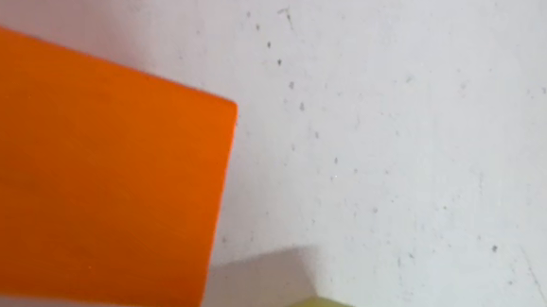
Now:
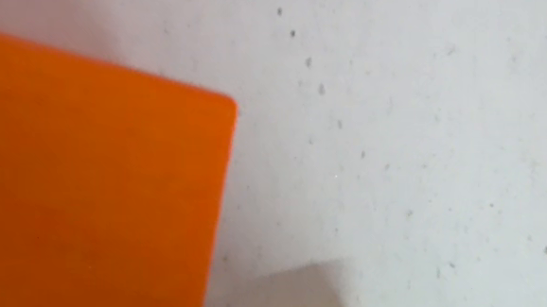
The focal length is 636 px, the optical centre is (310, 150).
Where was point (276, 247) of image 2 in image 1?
[265, 232]
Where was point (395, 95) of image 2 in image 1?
[361, 113]
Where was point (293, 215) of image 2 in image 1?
[278, 206]
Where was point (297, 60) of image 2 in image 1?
[282, 83]
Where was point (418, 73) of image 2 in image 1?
[381, 95]
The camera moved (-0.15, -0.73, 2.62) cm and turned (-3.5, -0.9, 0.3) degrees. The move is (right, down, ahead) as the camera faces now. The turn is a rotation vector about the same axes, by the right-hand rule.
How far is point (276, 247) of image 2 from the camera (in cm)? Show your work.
Match in image 1: (265, 232)
Lens distortion: small, but non-square pixels can throw off triangulation
Depth by eye ≈ 10.4 cm
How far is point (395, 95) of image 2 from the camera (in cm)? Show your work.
Match in image 1: (361, 113)
Lens distortion: small
With the camera's turn undone = (361, 113) rotated by (3.5, 0.9, -0.3) degrees = (371, 73)
Disparity in x = 371 - 395 = -24 px
Pixels from centre = 371 - 310 = 61 px
Depth = (focal length × move right - pixels from centre × move ahead) / disparity = (636 × (-0.15) - 61 × 2.62) / (-24) = (-95.4 - 159.82) / (-24) = -255.22 / (-24) = 10.6 cm
